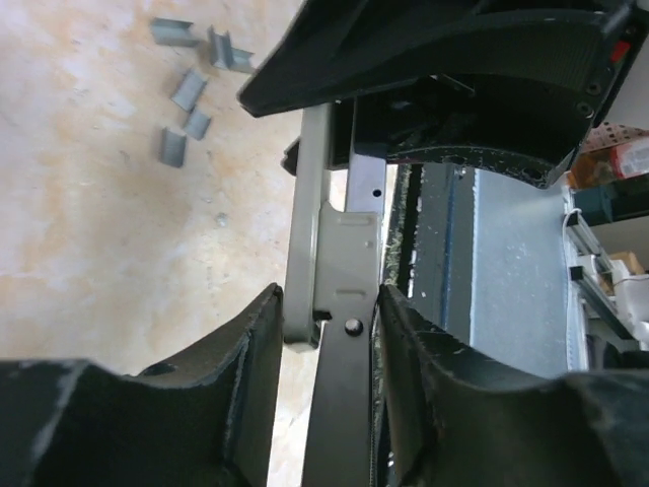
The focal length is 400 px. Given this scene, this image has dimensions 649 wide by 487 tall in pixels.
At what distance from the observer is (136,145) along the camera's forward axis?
0.224 metres

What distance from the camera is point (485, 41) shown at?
11.5 cm

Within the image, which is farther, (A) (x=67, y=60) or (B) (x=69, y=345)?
(A) (x=67, y=60)

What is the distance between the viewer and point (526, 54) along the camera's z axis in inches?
4.47

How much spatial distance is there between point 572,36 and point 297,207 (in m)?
0.092

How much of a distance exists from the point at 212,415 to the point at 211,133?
0.230 metres

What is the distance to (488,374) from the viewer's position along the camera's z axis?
0.216ft

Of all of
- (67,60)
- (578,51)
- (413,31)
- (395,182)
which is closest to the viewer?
(578,51)

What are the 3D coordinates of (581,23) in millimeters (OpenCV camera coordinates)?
(64, -56, 100)

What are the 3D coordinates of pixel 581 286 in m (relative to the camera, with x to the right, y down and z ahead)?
(0.509, 0.085, 0.792)

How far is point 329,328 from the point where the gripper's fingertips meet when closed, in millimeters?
26

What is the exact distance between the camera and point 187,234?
0.236 meters

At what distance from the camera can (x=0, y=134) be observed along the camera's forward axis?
18.0cm

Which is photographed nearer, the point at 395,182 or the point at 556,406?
the point at 556,406

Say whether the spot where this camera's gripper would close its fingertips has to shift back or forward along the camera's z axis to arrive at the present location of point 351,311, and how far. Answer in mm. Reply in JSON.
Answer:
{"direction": "back", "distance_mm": 24}

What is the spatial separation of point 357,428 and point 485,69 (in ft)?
0.379

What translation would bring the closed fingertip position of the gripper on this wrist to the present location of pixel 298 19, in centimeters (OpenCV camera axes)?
(-1.3, -10.4, 0.0)

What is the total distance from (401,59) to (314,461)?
12.5 centimetres

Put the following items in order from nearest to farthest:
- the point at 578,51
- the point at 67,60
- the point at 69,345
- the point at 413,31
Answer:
the point at 578,51, the point at 413,31, the point at 69,345, the point at 67,60

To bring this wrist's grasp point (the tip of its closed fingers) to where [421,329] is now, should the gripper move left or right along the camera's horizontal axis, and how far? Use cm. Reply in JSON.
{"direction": "right", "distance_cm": 2.2}

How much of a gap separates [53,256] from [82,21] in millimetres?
131

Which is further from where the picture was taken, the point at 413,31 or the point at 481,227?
the point at 481,227

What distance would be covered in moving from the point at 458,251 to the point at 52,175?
402 millimetres

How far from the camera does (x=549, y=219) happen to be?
0.758m

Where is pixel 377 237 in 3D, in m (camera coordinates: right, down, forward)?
(0.016, -0.002, 0.133)

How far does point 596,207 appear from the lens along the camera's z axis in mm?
4124

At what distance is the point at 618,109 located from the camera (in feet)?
0.465
